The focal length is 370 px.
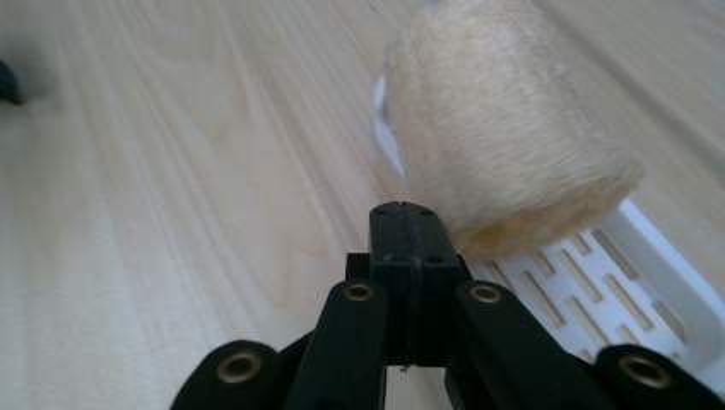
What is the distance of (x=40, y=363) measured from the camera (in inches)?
5.08

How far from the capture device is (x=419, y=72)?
123 mm

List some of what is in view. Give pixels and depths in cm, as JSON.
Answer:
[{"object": "white slotted tray", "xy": [650, 263], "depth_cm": 13.7}, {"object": "cream fuzzy roller", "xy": [503, 128], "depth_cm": 10.3}]

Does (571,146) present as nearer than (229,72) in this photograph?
Yes

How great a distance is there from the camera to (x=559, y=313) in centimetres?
13.4

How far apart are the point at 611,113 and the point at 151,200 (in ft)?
0.702

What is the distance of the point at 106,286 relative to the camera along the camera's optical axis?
140 millimetres

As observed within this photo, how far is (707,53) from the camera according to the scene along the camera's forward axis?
19.4 centimetres

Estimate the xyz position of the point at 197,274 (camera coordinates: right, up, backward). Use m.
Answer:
(-0.063, -0.027, -0.142)

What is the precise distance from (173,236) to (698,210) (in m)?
0.218

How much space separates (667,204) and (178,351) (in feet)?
0.668

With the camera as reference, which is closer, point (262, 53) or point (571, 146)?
point (571, 146)

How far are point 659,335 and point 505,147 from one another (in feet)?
0.313

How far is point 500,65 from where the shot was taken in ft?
0.358

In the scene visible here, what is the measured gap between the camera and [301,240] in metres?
0.148

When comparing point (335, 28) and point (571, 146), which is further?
point (335, 28)

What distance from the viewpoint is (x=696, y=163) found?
0.166 meters

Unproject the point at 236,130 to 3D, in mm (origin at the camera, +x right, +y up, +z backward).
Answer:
(-58, 34, -171)
